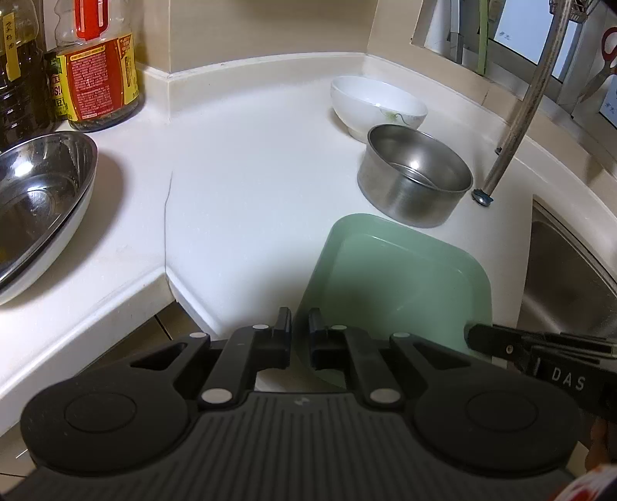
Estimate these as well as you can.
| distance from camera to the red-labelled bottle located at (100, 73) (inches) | 9.3 |
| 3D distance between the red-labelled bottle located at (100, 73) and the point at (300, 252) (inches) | 12.7 |
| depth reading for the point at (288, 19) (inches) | 13.9 |
